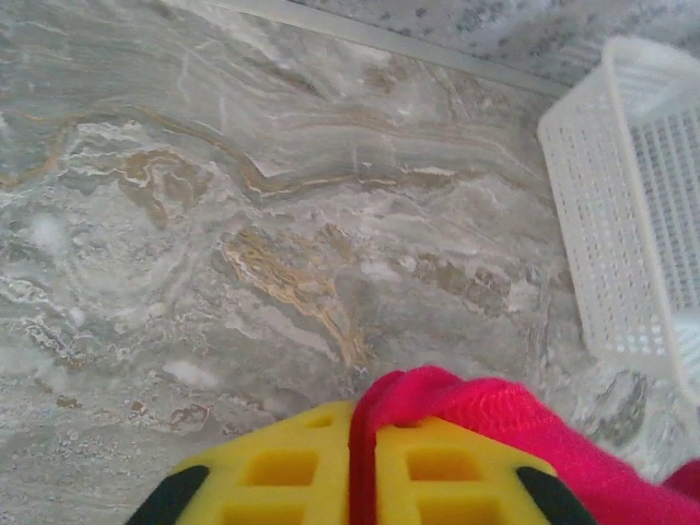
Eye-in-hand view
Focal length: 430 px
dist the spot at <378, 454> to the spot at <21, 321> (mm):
232
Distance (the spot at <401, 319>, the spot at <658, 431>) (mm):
428
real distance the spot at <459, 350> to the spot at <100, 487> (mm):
276
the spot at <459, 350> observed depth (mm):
376
